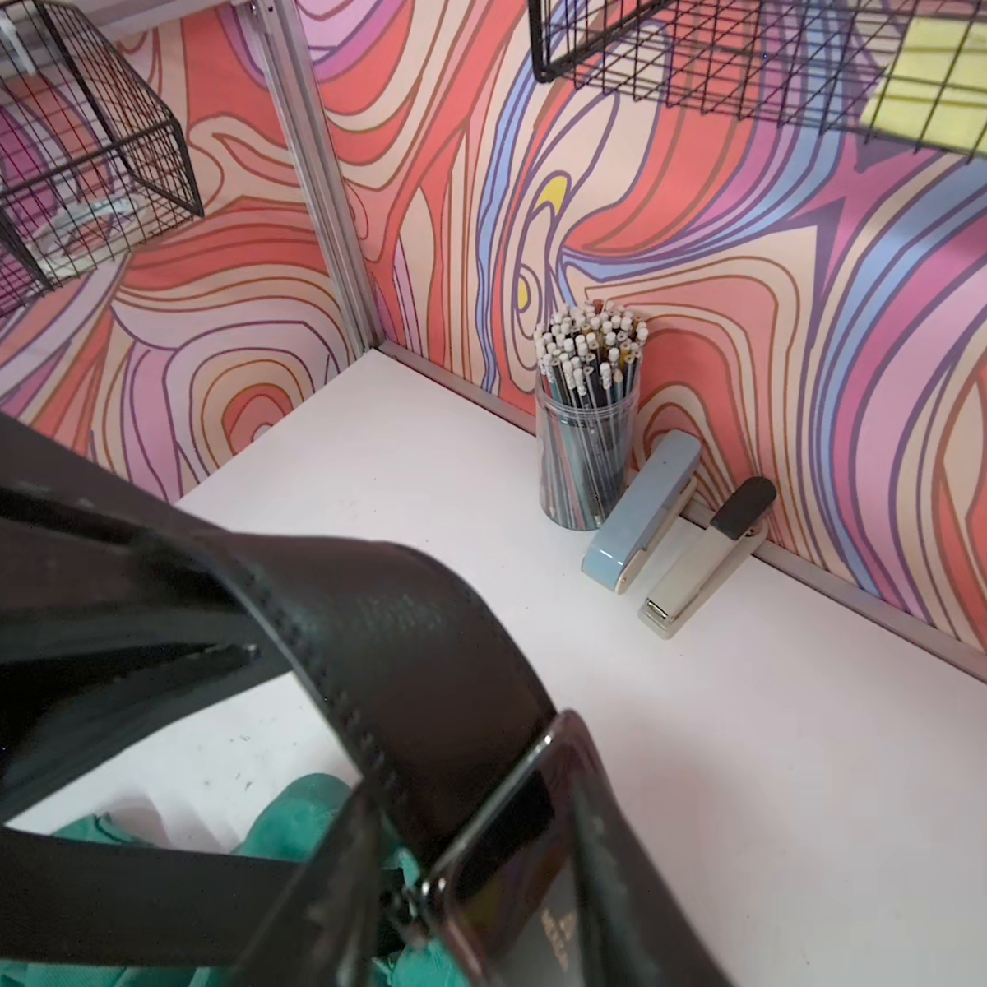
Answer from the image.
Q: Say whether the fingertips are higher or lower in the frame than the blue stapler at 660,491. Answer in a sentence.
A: The fingertips are lower in the frame.
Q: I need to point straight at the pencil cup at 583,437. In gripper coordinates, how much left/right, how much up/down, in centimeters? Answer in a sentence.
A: In gripper coordinates, pointing the fingers straight at the pencil cup at 583,437 calls for a shift of 8.0 cm to the right and 7.8 cm down.
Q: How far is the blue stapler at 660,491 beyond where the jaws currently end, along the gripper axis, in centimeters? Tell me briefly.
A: Something like 37.8 cm.
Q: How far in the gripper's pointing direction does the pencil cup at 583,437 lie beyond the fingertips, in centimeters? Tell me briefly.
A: 36.8 cm along the approach axis.
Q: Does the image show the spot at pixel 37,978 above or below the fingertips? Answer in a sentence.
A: In the image, the spot at pixel 37,978 is below the fingertips.
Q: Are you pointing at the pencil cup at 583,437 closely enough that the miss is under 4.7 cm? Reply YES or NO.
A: NO
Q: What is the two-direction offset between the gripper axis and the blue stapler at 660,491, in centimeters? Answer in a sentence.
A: Move the gripper 15.4 cm to the right and 13.0 cm down.
